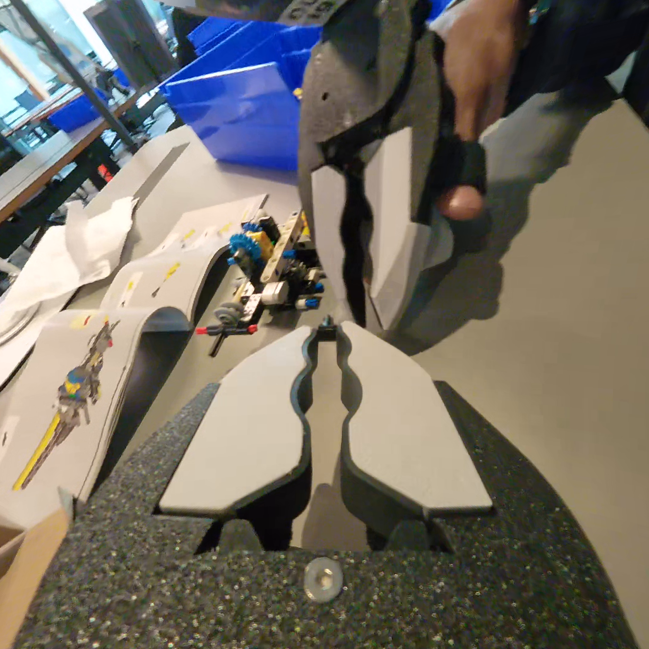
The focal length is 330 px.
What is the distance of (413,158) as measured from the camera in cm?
15.4

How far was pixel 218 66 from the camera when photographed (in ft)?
1.669

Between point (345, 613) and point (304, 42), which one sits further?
point (304, 42)

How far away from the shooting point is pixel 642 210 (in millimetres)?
196

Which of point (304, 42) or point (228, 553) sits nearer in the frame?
point (228, 553)

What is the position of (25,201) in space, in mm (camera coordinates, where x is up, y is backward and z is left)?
(526, -1529, 1307)

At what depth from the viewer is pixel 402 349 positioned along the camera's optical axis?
0.634 ft

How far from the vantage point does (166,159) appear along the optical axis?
647mm

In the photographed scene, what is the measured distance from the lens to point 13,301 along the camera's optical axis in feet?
1.320

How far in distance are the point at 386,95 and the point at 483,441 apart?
0.152 m

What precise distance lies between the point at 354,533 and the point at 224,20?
38.35 inches

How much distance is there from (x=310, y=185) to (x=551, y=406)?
0.170m

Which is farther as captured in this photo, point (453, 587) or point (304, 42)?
point (304, 42)

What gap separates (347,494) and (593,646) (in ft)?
0.146

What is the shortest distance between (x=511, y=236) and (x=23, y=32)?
10.525 feet

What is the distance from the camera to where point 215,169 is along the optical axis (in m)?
0.508

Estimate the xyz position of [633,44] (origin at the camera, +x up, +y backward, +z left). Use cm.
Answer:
(18.6, -23.9, -20.8)

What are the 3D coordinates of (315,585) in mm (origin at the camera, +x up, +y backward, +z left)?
(-41, -48, 1)

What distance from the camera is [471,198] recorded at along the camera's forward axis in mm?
171

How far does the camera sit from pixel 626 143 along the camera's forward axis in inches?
9.26

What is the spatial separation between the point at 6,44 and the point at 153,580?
809.2 centimetres
